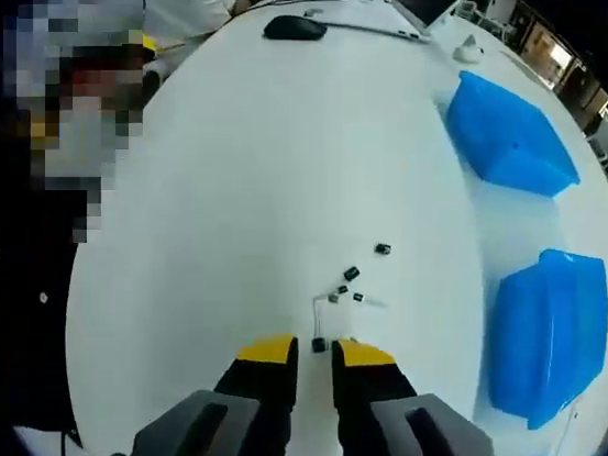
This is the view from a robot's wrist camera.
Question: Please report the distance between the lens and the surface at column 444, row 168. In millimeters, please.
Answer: 167 mm.

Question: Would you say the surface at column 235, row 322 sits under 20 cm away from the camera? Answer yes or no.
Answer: Yes.

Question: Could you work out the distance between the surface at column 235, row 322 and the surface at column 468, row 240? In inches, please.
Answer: 6.7 in.

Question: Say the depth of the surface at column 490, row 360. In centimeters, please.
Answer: 10.5 cm.

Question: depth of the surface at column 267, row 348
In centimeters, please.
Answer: 8.3 cm.

